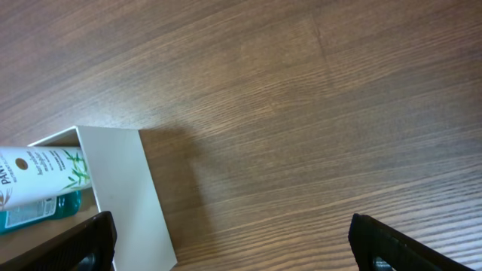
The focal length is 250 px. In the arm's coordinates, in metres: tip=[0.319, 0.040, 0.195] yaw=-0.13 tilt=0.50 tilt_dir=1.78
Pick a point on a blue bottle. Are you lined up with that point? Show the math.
Blue bottle: pixel (59, 207)
Going straight down, the gripper lands at: (270, 170)
Error right in the picture ≈ -0.271 m
Error up in the picture ≈ -0.053 m
Picture right, in the arm's axes = (cos(yaw), sin(yaw)) = (cos(-0.13), sin(-0.13)) = (0.992, -0.130)
Picture up, in the arm's axes = (-sin(yaw), cos(yaw)) = (0.130, 0.992)
Move = error right * picture right + error up * picture up = -0.271 * (0.992, -0.130) + (-0.053) * (0.130, 0.992) = (-0.276, -0.017) m
New position = tip + move = (0.319, 0.040) + (-0.276, -0.017) = (0.043, 0.023) m
Length of the move = sqrt((-0.276)^2 + (-0.017)^2) = 0.277 m
Lined up (within 0.02 m)? 0.277 >= 0.02, so no
